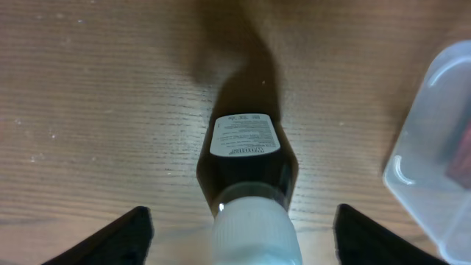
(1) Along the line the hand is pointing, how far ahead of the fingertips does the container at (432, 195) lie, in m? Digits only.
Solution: 0.086
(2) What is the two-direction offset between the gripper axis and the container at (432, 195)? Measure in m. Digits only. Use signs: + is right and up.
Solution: (0.165, -0.063)
